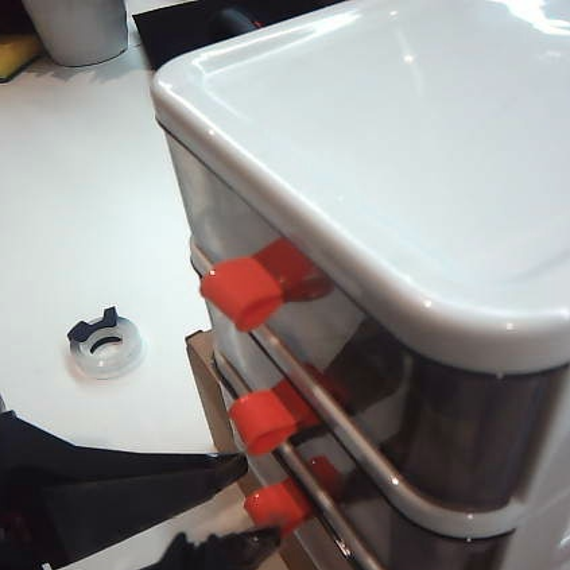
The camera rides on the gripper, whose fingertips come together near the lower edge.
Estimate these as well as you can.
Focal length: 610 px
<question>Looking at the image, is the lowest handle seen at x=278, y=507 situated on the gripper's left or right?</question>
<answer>Confirmed: right.</answer>
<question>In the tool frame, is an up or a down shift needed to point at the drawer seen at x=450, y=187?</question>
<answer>It's up.</answer>
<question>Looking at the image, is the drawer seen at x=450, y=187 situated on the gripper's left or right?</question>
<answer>Confirmed: right.</answer>
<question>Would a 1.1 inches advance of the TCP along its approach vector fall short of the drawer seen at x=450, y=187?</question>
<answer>Yes.</answer>
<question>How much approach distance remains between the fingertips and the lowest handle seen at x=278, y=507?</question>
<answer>That'd be 0.075 meters.</answer>
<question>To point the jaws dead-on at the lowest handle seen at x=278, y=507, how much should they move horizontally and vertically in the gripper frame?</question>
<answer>Shift 0.015 meters right and 0.073 meters down.</answer>
